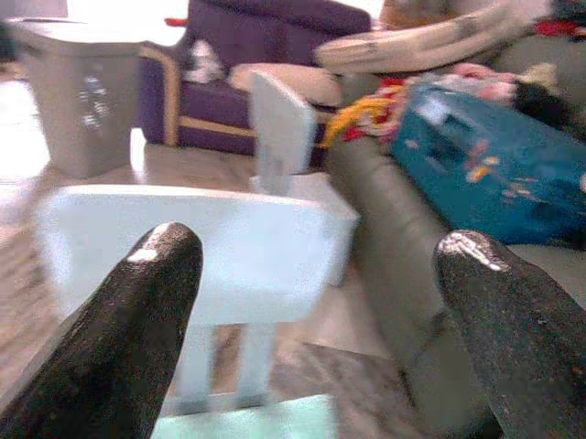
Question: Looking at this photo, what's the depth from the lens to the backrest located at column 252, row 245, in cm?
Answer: 49.5

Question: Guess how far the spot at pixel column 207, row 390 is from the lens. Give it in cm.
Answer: 58.3

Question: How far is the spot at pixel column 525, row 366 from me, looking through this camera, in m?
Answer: 0.067

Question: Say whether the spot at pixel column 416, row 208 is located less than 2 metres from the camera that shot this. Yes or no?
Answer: yes

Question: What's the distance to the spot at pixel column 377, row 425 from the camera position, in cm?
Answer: 92.3

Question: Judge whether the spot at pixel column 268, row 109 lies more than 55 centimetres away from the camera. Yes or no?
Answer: yes

